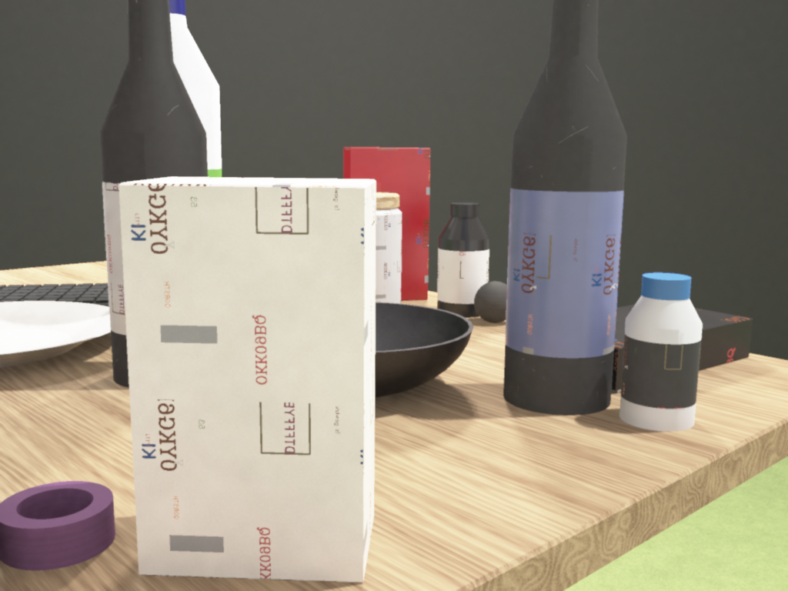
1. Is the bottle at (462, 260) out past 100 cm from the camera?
No.
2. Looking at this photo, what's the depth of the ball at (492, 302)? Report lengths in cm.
The ball at (492, 302) sits about 80.7 cm away.
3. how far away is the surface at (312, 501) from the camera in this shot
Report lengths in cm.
Roughly 32.7 cm.
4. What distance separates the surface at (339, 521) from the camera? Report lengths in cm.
The camera is 32.8 cm from the surface at (339, 521).
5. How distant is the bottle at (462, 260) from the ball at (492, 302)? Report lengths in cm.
Approximately 6.2 cm.
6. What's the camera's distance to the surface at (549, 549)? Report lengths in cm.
Depth: 36.7 cm.
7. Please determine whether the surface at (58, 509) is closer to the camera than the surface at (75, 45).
Yes.
